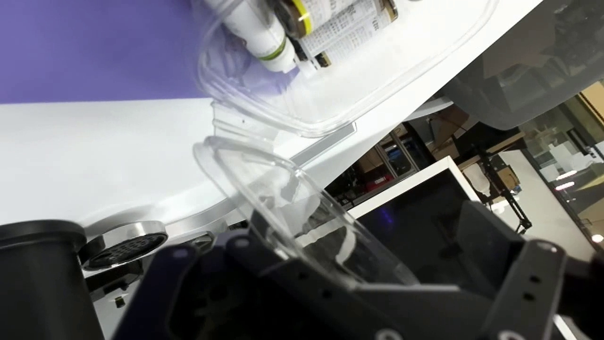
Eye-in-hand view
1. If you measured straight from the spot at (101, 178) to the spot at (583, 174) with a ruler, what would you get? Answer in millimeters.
It's about 4415 millimeters.
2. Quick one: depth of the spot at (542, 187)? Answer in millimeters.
Looks like 3757 millimeters.
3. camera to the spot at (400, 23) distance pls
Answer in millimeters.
The camera is 312 millimeters from the spot at (400, 23).
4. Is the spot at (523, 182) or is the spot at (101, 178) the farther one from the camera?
It would be the spot at (523, 182).
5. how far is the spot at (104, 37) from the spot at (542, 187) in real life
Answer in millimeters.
4489 millimeters
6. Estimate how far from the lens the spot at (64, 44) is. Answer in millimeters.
It's about 169 millimeters away.
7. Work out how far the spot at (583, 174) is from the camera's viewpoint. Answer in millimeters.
That's 3521 millimeters.
